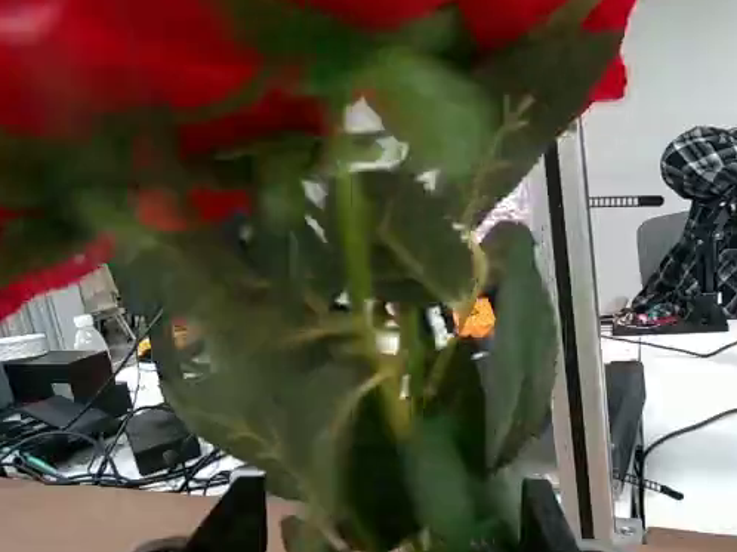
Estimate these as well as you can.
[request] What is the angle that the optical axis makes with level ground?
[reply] about 7 deg
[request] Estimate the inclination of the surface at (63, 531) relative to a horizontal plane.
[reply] about 0 deg
